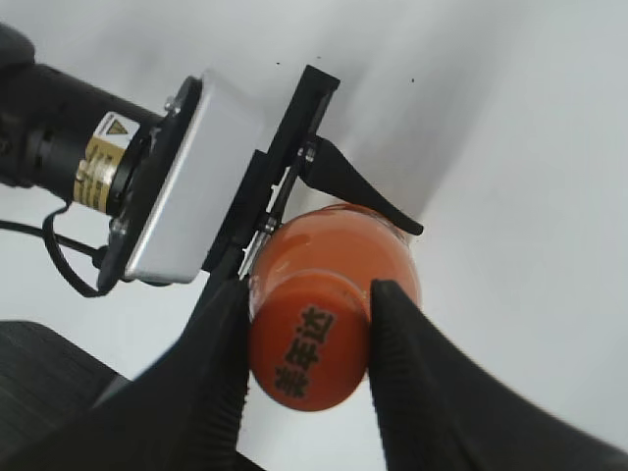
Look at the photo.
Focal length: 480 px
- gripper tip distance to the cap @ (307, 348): 0.5 inches.
